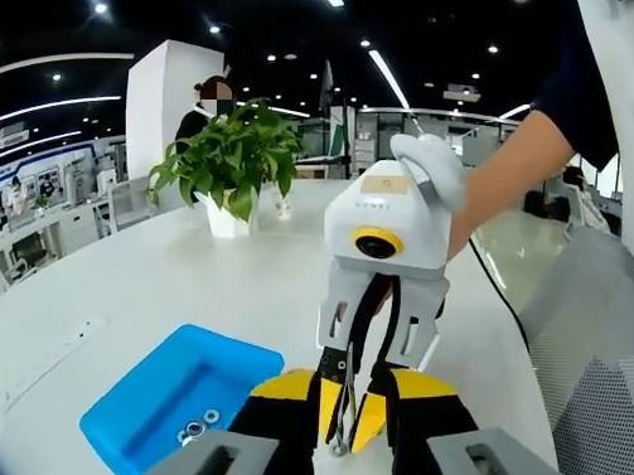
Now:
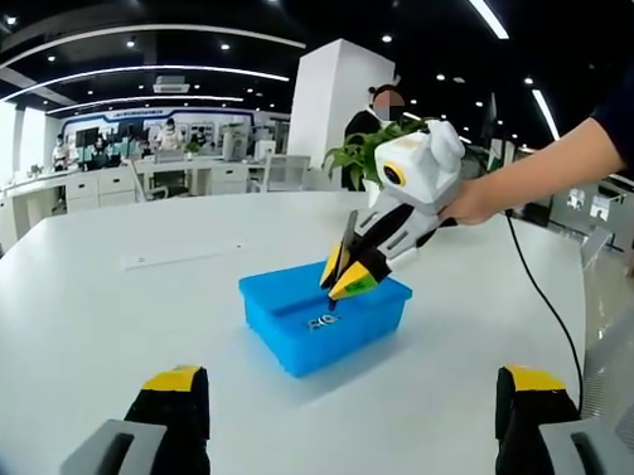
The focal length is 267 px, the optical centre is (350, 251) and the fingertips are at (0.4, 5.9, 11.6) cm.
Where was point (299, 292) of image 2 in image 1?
[160, 391]
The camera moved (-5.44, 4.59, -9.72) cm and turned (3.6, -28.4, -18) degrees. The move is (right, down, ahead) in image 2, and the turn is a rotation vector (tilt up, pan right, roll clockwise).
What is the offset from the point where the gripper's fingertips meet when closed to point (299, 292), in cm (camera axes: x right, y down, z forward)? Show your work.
Match in image 1: (160, 391)
Lens distortion: too large to triangulate
Depth ≈ 33.3 cm
Right of the camera ≈ -6.5 cm
Down from the camera ≈ 5.3 cm
Offset = (right, down, depth) − fingertips = (-6.5, 5.3, 33.3) − (0.4, 5.9, 11.6) = (-6.9, -0.6, 21.7) cm
Would the fingertips close on that exact spot? no
